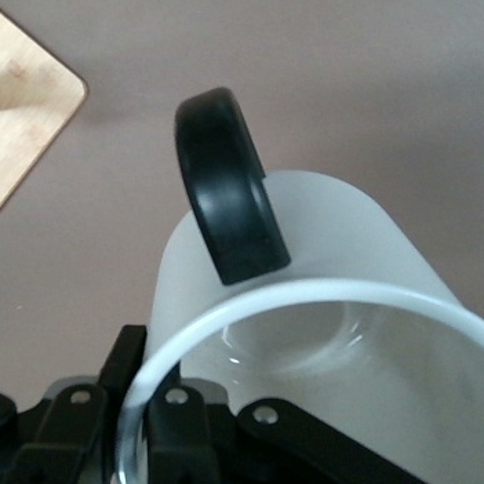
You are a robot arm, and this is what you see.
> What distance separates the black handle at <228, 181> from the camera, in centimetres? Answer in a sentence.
In camera coordinates, the black handle at <228, 181> has a depth of 11.3 centimetres.
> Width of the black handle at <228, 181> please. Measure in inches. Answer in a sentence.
Measured across, the black handle at <228, 181> comes to 0.7 inches.
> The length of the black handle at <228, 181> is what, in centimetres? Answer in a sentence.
In the real world, the longest dimension of the black handle at <228, 181> is about 4.4 centimetres.
